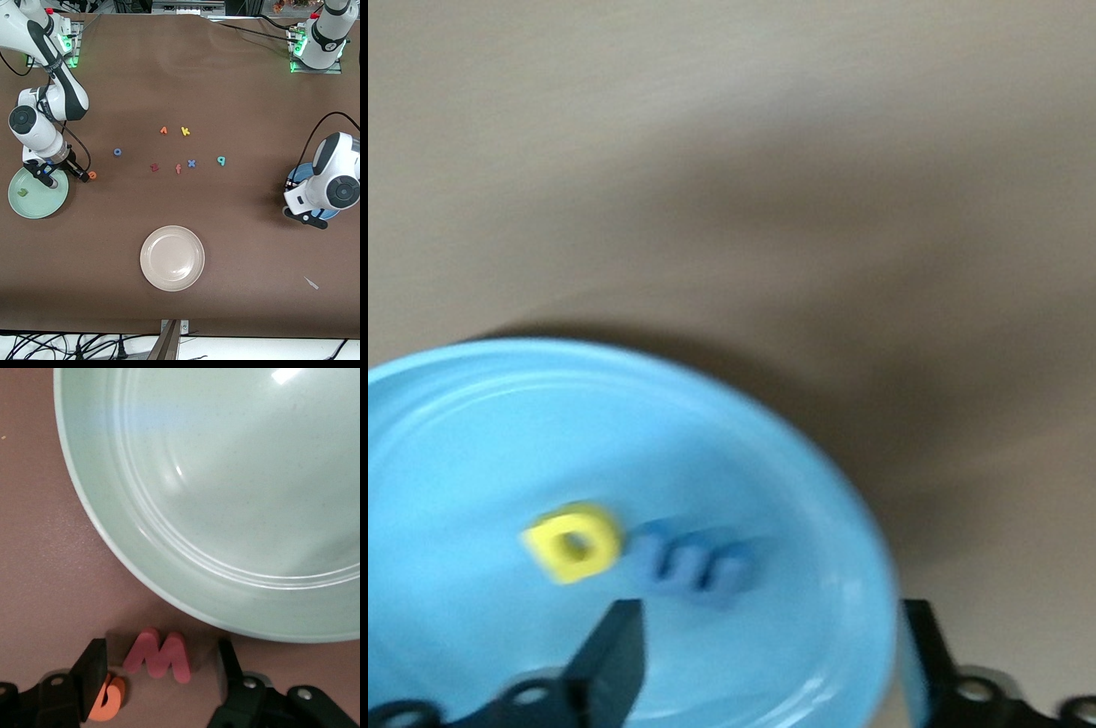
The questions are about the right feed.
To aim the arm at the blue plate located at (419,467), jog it 108 millimetres to the left and 37 millimetres up.
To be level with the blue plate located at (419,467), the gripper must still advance 26 millimetres.
